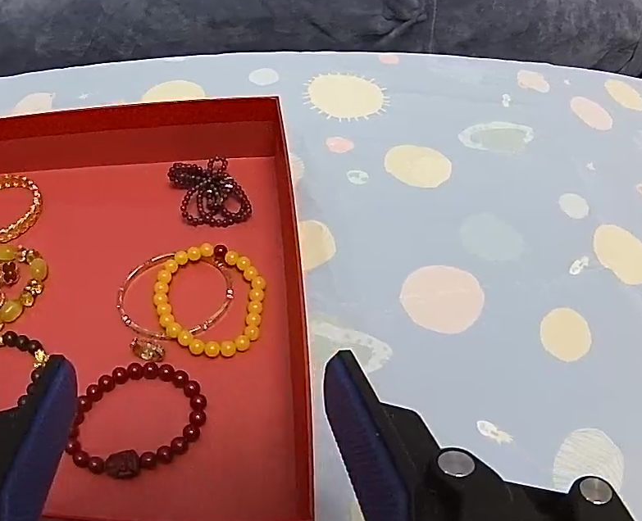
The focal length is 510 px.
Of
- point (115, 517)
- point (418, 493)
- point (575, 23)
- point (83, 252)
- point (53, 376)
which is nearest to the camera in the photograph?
point (418, 493)

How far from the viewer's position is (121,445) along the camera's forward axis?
206 mm

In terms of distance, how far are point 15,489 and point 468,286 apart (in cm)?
25.4

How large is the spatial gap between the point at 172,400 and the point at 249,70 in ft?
0.942

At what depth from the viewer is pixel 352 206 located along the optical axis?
1.024 feet

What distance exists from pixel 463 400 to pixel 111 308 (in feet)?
0.613

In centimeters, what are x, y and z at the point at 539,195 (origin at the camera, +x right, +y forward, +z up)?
(15.7, 33.4, 4.3)

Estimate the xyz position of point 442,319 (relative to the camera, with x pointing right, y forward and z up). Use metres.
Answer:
(0.066, 0.266, -0.031)

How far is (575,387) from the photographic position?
24.6 cm

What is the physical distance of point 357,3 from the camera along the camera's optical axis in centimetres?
77.9

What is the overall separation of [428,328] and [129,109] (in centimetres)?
21.6

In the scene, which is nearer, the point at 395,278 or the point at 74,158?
the point at 395,278

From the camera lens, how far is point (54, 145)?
0.970ft

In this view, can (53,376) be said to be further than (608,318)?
No

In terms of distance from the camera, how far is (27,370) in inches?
8.71

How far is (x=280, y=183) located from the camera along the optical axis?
0.286 metres

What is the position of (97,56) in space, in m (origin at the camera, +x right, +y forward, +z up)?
(-0.363, 0.743, 0.347)

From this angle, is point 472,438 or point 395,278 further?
point 395,278

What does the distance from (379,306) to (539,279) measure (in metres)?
0.106

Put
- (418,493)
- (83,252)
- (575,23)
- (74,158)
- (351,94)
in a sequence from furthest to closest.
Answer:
1. (575,23)
2. (351,94)
3. (74,158)
4. (83,252)
5. (418,493)

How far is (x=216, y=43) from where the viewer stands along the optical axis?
77.9cm

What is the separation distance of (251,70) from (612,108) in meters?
0.349

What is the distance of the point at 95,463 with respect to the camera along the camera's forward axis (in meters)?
0.193
